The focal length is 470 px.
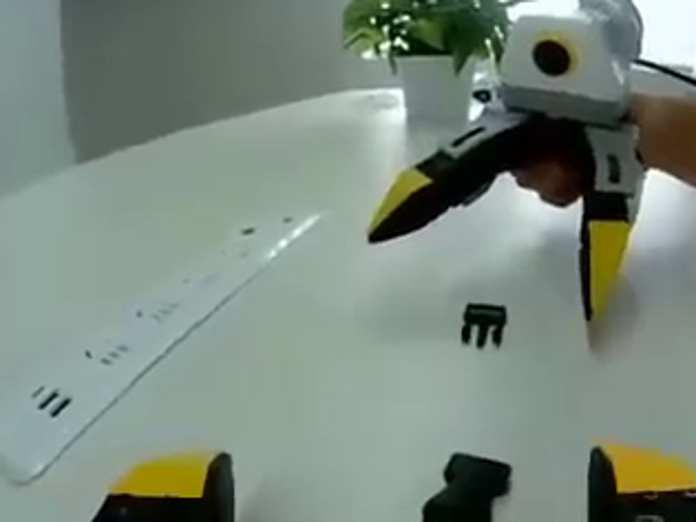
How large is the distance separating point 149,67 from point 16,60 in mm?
976

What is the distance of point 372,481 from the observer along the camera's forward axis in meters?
0.138

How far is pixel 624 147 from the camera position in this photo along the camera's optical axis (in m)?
0.220

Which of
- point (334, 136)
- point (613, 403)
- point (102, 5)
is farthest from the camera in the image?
point (102, 5)

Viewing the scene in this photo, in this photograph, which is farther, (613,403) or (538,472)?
(613,403)

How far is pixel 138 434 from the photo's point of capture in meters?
0.160

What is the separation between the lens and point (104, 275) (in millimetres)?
297

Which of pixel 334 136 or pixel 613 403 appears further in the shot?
pixel 334 136

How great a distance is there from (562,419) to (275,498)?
103 millimetres

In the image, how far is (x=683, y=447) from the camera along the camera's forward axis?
12.4cm

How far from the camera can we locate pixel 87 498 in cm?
12.9

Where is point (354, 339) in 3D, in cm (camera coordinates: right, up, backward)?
(0.3, -3.6, -21.3)

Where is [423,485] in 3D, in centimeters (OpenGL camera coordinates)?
(2.2, -7.0, -13.4)

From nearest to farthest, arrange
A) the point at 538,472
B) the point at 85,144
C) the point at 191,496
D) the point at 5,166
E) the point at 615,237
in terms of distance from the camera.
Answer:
the point at 191,496
the point at 538,472
the point at 615,237
the point at 5,166
the point at 85,144

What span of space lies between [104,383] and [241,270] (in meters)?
0.122

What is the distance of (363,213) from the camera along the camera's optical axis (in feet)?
1.229

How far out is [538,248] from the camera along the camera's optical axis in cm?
28.8

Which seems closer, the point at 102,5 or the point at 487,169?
the point at 487,169

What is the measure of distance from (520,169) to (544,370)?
5.19 inches

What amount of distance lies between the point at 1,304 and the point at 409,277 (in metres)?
0.283

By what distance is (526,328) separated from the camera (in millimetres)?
208

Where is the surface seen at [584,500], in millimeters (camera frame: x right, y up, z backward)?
(70, -75, -117)

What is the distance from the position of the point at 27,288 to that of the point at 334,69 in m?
2.285
